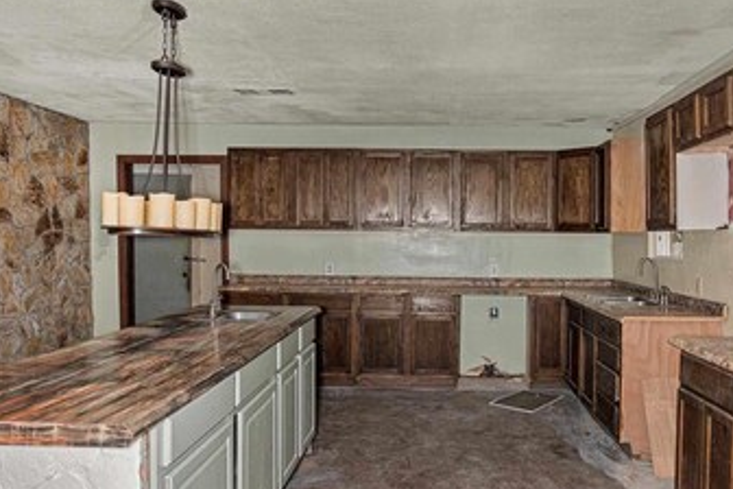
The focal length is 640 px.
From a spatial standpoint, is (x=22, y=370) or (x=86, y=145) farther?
(x=86, y=145)

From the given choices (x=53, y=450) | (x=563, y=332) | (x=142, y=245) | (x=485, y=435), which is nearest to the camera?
(x=53, y=450)

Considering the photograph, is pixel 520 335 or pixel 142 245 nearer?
pixel 520 335

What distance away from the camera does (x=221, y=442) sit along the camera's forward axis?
94.3 inches

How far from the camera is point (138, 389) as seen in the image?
6.79 feet

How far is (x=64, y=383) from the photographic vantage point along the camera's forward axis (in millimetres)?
2185

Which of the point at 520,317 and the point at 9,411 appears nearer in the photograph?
the point at 9,411

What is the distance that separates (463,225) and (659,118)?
2.08 m

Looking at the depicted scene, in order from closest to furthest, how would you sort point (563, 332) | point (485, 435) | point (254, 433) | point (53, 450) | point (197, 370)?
1. point (53, 450)
2. point (197, 370)
3. point (254, 433)
4. point (485, 435)
5. point (563, 332)

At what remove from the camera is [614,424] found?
4090 mm

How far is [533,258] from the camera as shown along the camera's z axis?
603cm

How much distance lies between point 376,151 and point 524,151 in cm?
136

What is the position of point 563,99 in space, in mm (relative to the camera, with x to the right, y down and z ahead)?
(1482, -1084, 4680)

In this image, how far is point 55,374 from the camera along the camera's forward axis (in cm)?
231

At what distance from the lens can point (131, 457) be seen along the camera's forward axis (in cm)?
179

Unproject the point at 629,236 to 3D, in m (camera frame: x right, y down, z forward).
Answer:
(2.31, -0.07, 5.49)

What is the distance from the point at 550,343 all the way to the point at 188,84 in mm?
3633

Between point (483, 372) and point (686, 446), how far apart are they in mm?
2964

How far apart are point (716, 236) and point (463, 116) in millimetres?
2331

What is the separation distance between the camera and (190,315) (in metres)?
3.87

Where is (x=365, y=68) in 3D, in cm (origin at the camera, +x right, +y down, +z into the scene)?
(0, -109, 397)

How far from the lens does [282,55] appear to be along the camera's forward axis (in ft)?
12.3

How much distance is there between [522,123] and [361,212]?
1.68 metres
